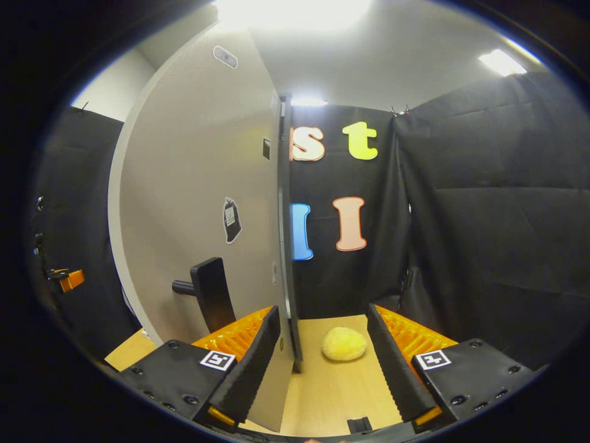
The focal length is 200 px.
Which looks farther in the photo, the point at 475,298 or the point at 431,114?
the point at 431,114

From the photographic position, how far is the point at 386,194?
941 mm

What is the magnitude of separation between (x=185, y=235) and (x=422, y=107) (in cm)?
113.9

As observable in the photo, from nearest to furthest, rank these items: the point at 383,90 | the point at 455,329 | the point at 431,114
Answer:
the point at 455,329 → the point at 431,114 → the point at 383,90

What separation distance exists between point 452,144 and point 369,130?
0.50 m

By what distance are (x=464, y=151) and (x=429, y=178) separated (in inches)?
9.20

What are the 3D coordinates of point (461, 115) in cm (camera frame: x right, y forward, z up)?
(66.1, 47.3, 51.7)

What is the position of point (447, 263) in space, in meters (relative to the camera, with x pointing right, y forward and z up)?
(0.614, 0.606, -0.195)

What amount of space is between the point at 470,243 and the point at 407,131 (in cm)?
73.5

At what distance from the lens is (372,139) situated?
37.06 inches

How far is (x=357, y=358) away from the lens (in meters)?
0.54

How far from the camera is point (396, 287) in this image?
895mm

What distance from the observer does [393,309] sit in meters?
0.88

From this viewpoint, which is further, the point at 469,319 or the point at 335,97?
the point at 335,97

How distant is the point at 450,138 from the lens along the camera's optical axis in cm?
55.6

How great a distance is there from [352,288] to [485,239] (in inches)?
27.96

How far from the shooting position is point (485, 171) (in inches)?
16.42

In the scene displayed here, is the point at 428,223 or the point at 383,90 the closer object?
the point at 428,223

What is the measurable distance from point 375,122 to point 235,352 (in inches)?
48.83

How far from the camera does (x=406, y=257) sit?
890 millimetres

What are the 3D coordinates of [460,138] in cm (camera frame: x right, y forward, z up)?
(63.8, 50.6, 39.0)

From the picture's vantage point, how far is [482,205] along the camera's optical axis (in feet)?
1.45

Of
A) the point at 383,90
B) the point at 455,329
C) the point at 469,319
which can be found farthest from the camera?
the point at 383,90
